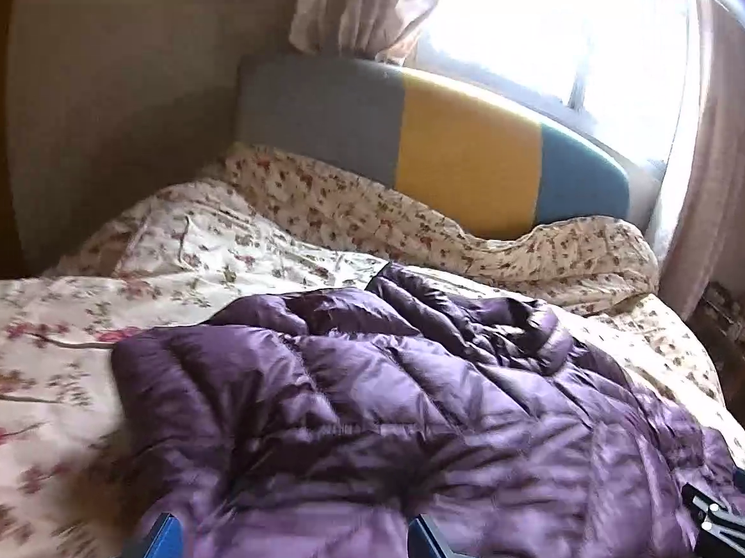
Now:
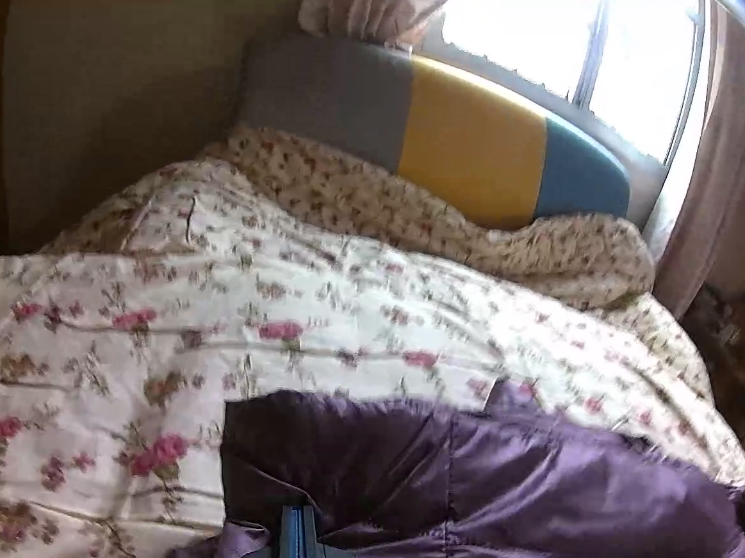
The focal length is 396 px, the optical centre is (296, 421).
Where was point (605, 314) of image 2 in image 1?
[610, 318]
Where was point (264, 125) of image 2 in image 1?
[261, 144]
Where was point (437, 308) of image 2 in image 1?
hidden
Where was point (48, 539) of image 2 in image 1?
[22, 540]
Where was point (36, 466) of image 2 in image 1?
[17, 473]
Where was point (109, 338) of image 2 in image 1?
[92, 355]
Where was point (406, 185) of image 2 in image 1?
[402, 199]
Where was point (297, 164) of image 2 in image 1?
[294, 181]
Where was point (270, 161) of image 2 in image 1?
[267, 180]
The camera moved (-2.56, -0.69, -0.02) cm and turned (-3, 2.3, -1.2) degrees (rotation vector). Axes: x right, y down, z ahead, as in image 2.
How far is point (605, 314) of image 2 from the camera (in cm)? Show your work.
In image 1: (610, 318)
Lens distortion: too large to triangulate
Estimated depth: about 77.9 cm
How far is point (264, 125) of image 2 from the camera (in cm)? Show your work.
In image 1: (261, 144)
Lens distortion: too large to triangulate
Estimated depth: about 69.4 cm
